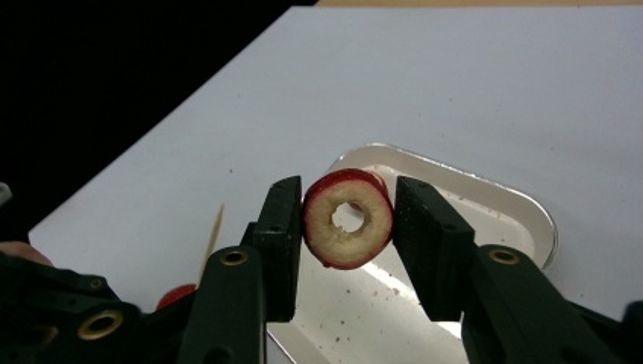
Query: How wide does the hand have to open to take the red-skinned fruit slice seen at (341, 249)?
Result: approximately 0.9in
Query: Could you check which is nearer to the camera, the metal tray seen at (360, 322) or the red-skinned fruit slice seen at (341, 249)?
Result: the red-skinned fruit slice
